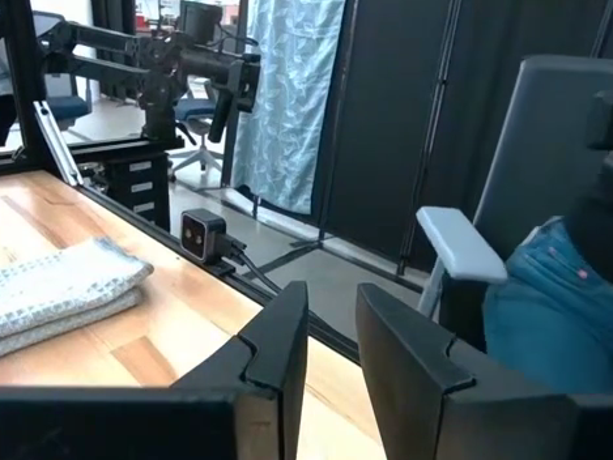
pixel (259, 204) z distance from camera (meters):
1.996
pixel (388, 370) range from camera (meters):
0.080
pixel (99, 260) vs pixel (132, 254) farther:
pixel (132, 254)
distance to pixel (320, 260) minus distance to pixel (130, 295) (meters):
1.324
